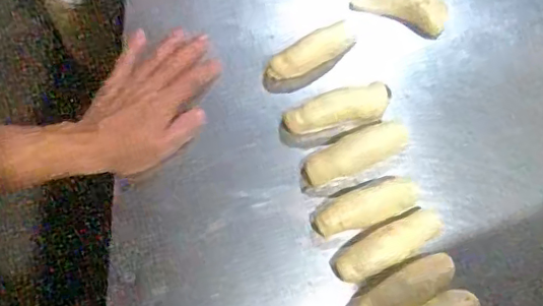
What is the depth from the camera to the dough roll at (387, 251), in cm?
52.2
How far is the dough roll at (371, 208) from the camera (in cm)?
53.1
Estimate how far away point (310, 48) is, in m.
0.558
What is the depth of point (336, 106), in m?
0.542
